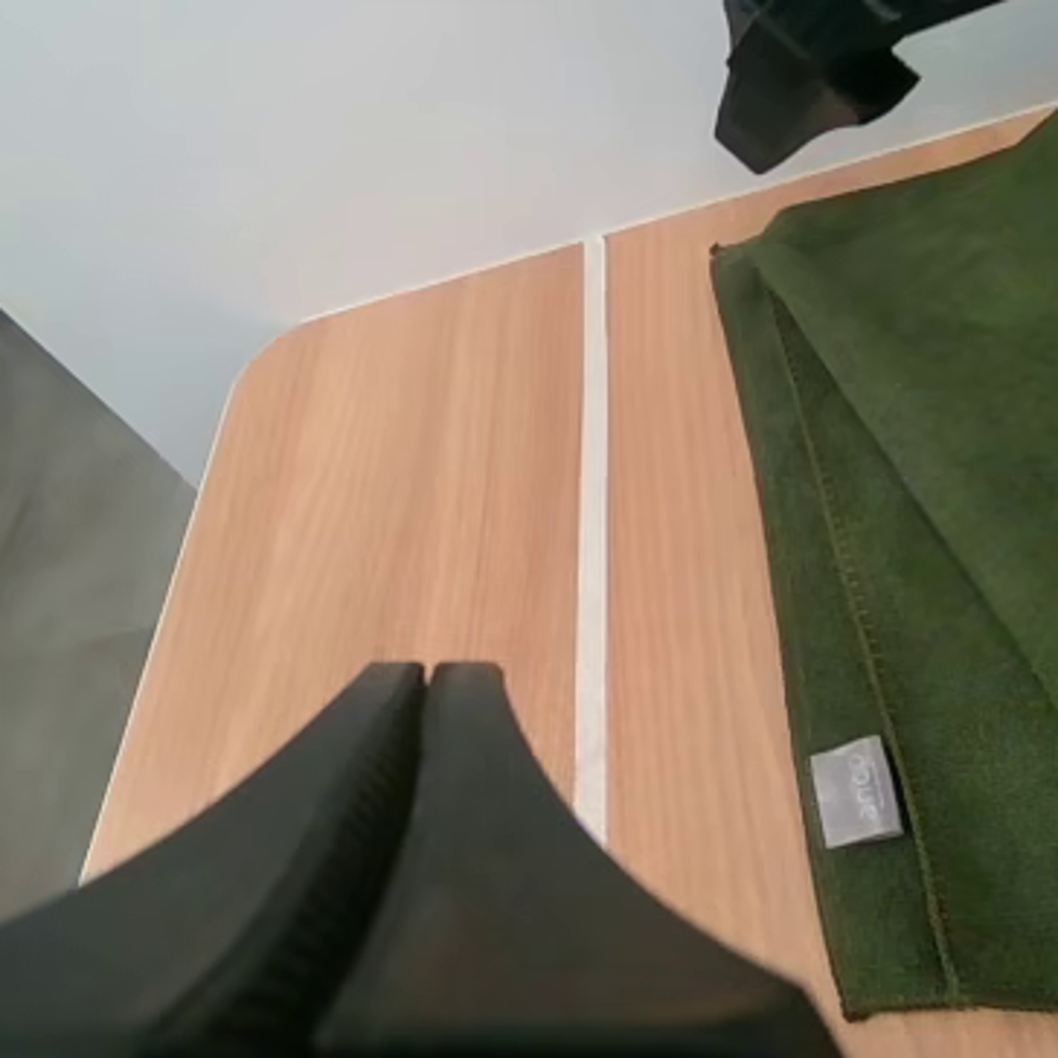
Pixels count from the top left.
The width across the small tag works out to 26 mm.
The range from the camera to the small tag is 350 mm.
